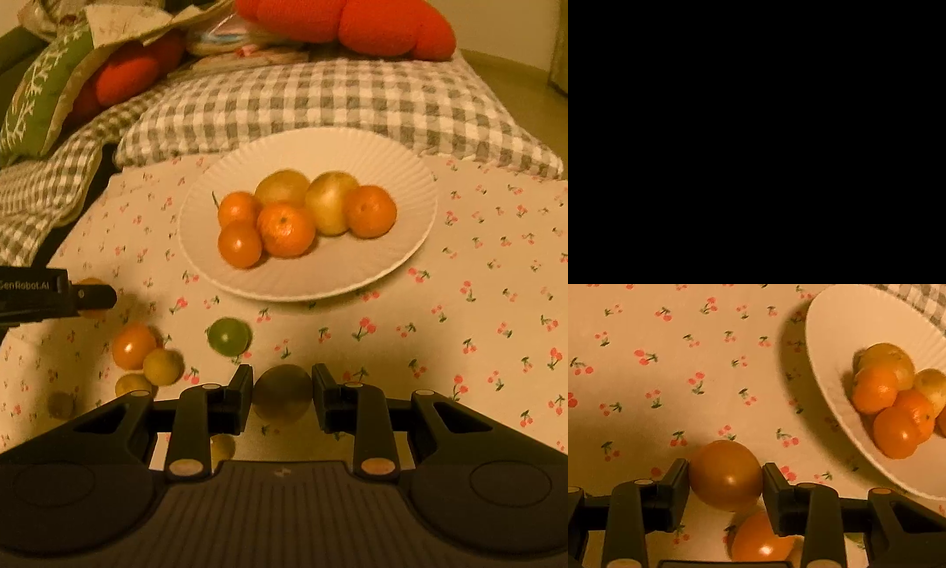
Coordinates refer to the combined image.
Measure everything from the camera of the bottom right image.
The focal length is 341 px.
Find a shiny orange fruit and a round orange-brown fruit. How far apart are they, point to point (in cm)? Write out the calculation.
Shiny orange fruit: at (760, 542), depth ≈ 15.8 cm
Round orange-brown fruit: at (725, 464), depth ≈ 14.4 cm
Gap in the image plane ≈ 4.8 cm
Depth gap = 15.8 − 14.4 = 1.4 cm
Distance = √(gap in the image plane² + depth gap²) = √(4.8² + 1.4²) = 5.0 cm
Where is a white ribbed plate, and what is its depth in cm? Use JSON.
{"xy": [830, 333], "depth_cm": 25.8}
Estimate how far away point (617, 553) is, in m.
0.07
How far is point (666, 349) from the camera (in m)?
0.24
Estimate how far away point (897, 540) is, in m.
0.07
